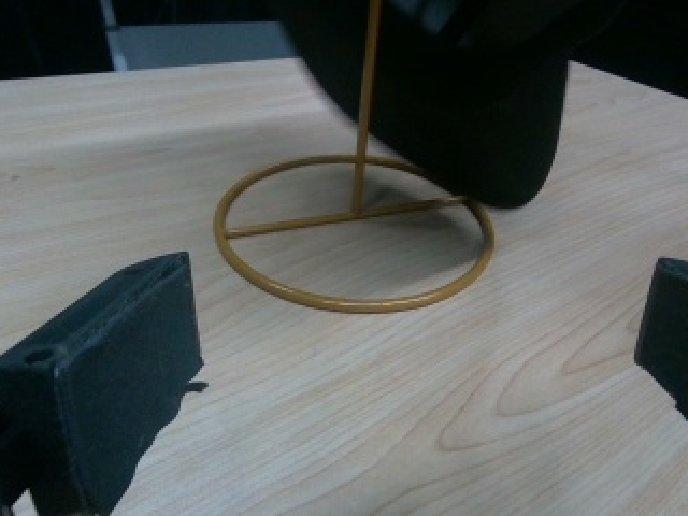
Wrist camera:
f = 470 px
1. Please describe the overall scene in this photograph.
A gold wire stand with a round base and an upright rod is standing on a light wooden table. A dark item with a curved, brim-like edge hangs over the base, and dark gripper fingers appear at the left and right edges. The background beyond the table is mostly dark.
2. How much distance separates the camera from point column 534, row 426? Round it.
roughly 17 cm
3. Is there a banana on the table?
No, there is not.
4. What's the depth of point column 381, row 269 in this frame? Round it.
roughly 24 cm
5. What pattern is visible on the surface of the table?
The table surface shows a pale wood grain with curving lines.
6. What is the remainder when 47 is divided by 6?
The remainder is 5.
